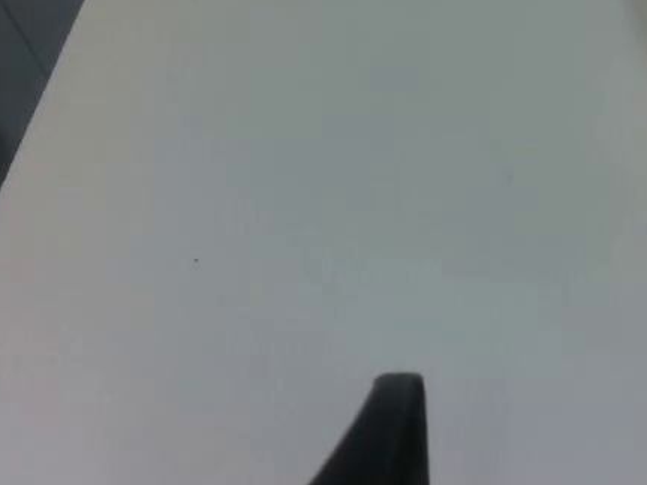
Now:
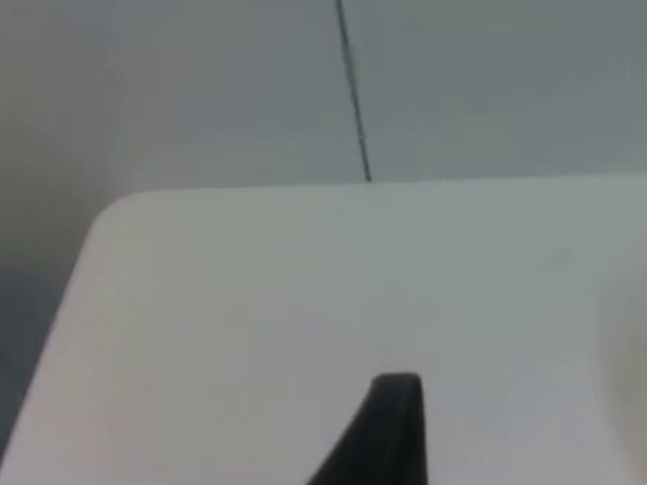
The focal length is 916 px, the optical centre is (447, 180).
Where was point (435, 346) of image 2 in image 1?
out of view
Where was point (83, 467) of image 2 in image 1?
[128, 57]
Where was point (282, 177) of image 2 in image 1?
out of view
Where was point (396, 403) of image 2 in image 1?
on the gripper
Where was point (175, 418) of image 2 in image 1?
[213, 23]
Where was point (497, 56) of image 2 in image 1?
out of view
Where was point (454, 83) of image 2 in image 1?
out of view
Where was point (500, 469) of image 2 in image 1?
[519, 50]
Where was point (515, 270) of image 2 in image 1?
out of view
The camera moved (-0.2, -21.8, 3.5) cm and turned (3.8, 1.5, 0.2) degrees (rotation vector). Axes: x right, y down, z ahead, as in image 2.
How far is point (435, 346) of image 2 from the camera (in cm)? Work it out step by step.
Same point in image 1: out of view, so can't triangulate
Estimated depth ~ 62.1 cm
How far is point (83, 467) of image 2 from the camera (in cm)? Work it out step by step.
Same point in image 1: (128, 57)
Lens distortion: small
Corrected for the turn = (128, 57) rotated by (-3.8, -1.5, -0.2) degrees = (103, 119)
Disparity in y = 119 - 467 = -348 px
Pixels from centre = 119 - 180 = -61 px
Depth = (focal length * move down - pixels from centre * move ahead) / disparity = (916 * (-21.8) - (-61) * 3.5) / (-348) = (-19968.8 - (-213.5)) / (-348) = -19755.3 / (-348) = 56.8 cm
